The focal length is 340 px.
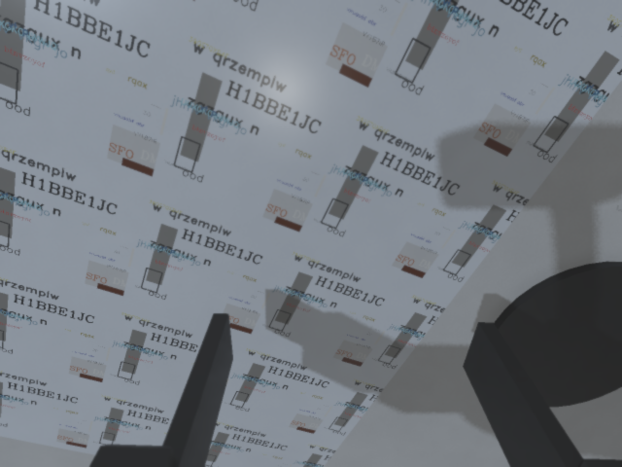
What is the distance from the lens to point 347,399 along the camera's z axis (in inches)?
7.13

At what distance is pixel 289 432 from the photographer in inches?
7.57

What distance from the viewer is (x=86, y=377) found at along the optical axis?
167 millimetres

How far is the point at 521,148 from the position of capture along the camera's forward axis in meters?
0.12

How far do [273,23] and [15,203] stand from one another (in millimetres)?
113

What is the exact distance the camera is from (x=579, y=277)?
5.71 inches

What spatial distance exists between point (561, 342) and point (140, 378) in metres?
0.20

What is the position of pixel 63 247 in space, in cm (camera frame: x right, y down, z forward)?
(-9.7, 0.6, 13.4)

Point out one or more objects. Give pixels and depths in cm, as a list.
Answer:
- coaster [570,333]: 16.0 cm

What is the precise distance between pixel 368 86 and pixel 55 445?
244 millimetres

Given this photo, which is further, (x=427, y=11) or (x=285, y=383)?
(x=285, y=383)

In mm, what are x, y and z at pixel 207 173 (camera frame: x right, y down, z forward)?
(-37, -22, 123)

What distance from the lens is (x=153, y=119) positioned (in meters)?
0.11

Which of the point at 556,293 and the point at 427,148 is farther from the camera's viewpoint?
the point at 556,293

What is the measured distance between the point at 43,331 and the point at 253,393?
0.331 feet

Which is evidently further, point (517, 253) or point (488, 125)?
point (517, 253)

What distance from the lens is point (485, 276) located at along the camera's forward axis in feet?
0.49

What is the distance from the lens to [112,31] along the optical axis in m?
0.10
